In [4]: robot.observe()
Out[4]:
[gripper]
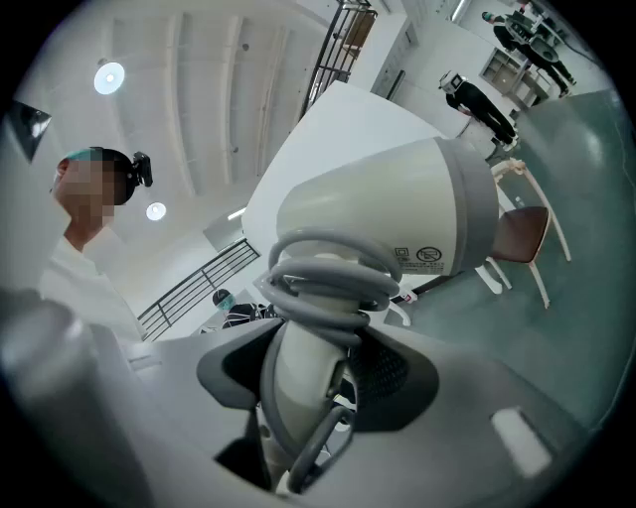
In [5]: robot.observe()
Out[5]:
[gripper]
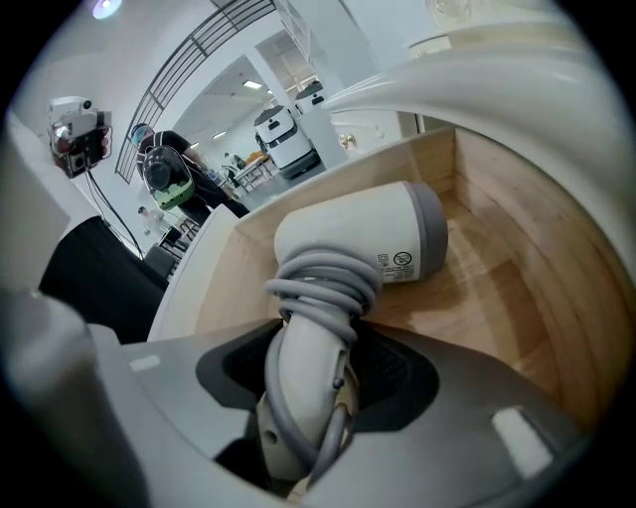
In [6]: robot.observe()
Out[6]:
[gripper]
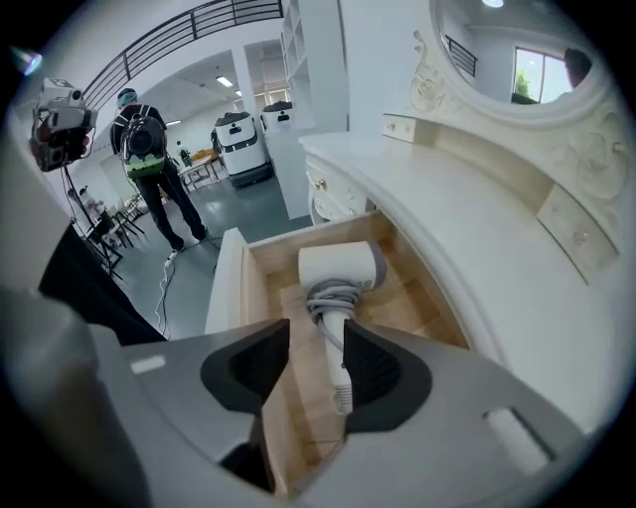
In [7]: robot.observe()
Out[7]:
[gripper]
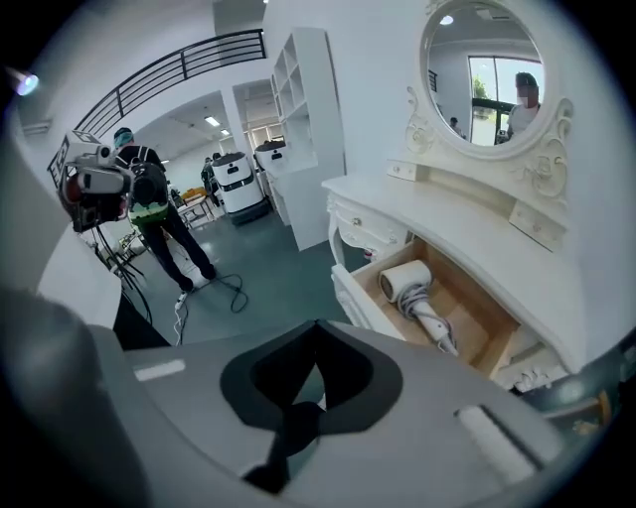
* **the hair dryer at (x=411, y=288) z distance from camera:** 0.277 meters.
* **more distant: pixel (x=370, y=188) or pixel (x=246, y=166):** Pixel (x=246, y=166).
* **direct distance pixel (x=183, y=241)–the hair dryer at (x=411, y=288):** 1.603 meters.
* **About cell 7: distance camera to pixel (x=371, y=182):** 0.588 meters.
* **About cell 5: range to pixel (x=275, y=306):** 0.174 meters.
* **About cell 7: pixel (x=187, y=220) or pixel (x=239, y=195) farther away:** Pixel (x=187, y=220).
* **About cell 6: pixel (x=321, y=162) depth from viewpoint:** 0.359 meters.
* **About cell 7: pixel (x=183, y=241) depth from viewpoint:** 1.077 meters.
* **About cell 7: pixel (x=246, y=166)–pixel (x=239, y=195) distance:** 0.477 meters.
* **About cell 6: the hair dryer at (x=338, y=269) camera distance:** 0.196 meters.
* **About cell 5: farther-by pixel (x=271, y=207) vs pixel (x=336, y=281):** 0.063 meters.
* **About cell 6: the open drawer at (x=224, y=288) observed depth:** 0.138 meters.
